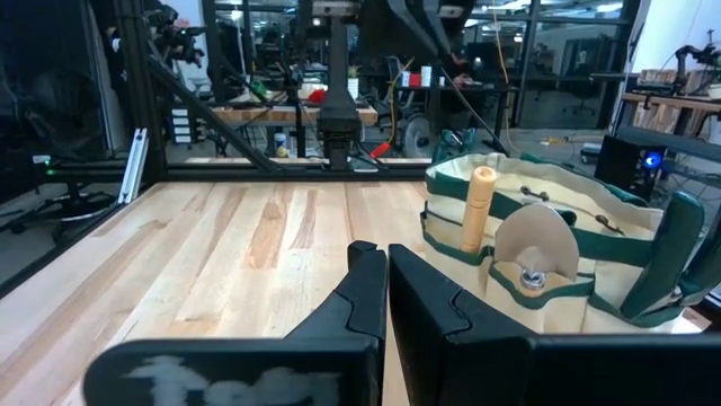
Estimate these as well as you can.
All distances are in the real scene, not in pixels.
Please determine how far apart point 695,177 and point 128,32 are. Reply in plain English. The direct distance between point 695,177 and point 128,32 works out to 141.2 in.
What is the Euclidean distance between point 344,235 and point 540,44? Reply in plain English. In the real scene, point 344,235 and point 540,44 are separated by 194.2 in, point to point.
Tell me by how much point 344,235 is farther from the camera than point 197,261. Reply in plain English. The depth gap between point 197,261 and the farther point 344,235 is 3.1 in.
